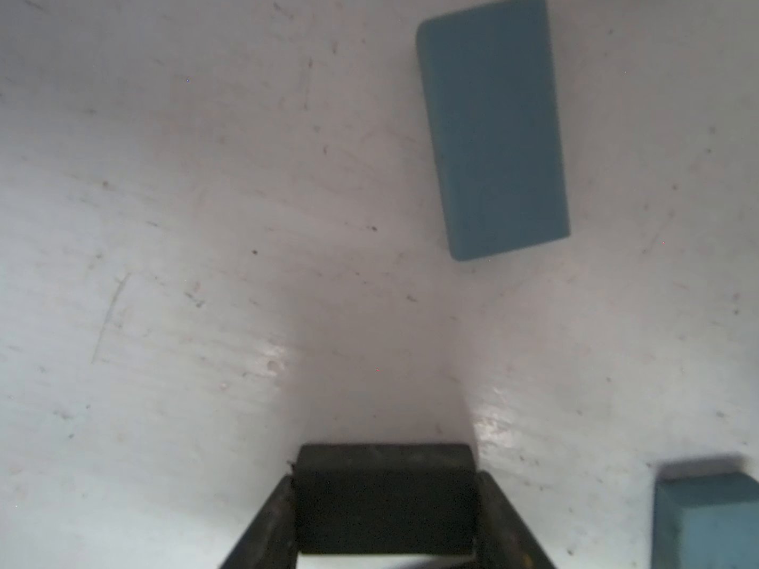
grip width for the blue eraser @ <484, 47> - 0.025 metres.
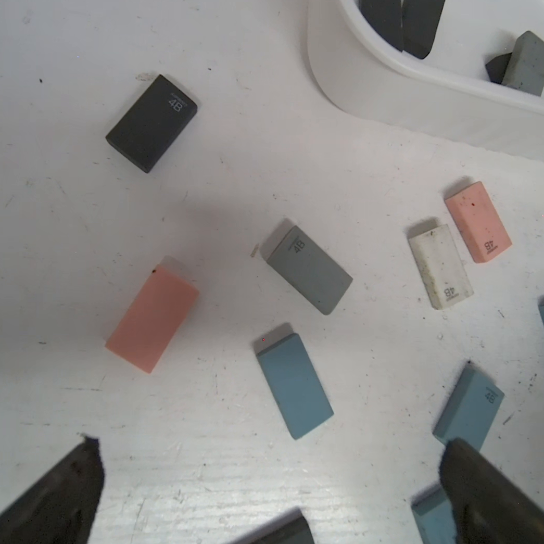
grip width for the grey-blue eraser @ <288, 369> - 0.025 metres.
